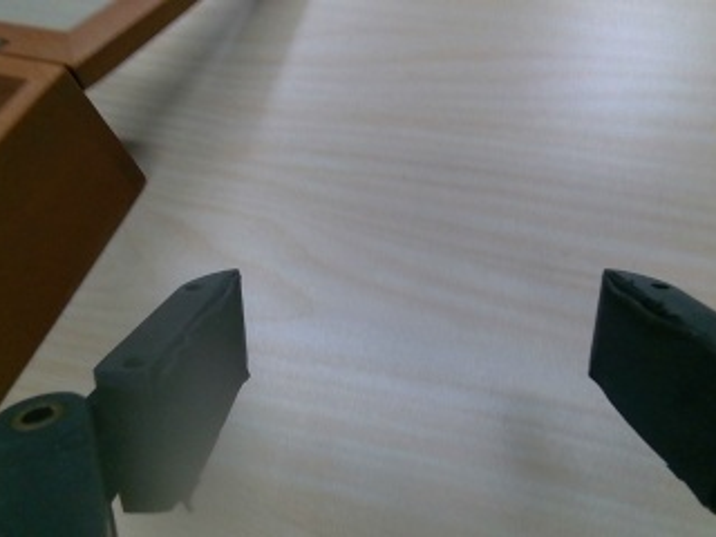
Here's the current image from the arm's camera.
> Less than 0.14 m between the lens and point column 576, row 104? (Y/N)
N.
> How far are point column 99, row 224 and point column 598, row 157 from each other?
Roughly 0.18 m.
> Find the distance between point column 294, row 406 and point column 576, row 104.
Roughly 0.15 m.
> What's the distance to point column 558, row 204 from the camera position?
Roughly 0.16 m.
> Point column 101, row 157 is how far from the camera?
Roughly 0.16 m.
> What's the distance from my viewpoint to point column 312, row 466?
Roughly 0.13 m.
